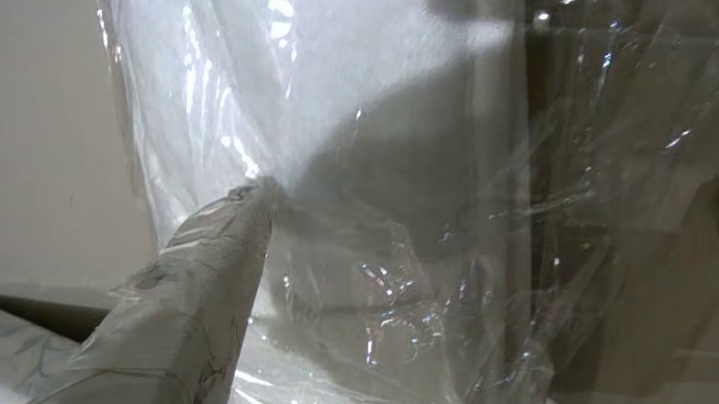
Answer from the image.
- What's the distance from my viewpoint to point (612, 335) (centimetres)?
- 14.5 cm.
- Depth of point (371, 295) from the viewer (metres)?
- 0.152 m.
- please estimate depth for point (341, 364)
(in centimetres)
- 16.5 cm.
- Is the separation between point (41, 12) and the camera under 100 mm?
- No.
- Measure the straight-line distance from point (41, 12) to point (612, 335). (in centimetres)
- 17.7 cm.
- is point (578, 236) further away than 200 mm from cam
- No.
